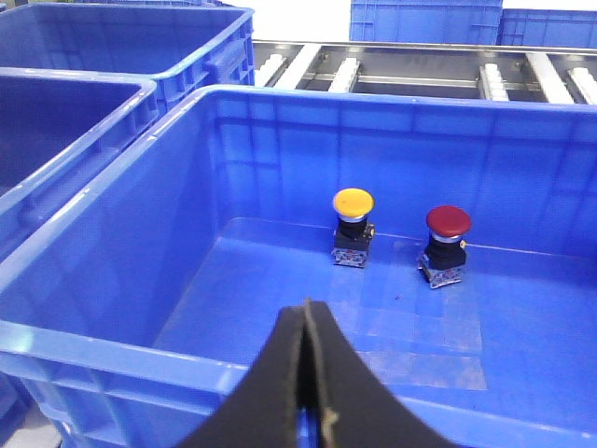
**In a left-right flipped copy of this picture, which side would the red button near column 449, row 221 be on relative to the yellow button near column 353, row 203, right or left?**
left

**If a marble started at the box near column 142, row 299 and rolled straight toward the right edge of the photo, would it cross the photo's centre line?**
yes

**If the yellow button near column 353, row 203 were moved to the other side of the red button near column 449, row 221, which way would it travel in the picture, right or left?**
right

